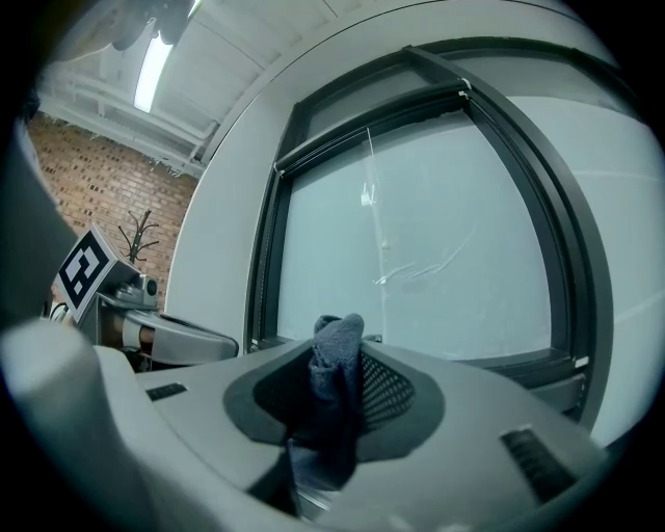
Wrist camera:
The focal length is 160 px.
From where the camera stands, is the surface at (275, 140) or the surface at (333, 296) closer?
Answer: The surface at (333, 296).
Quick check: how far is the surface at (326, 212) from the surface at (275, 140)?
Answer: 26.4 inches.
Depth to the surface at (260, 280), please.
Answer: 21.4 inches.
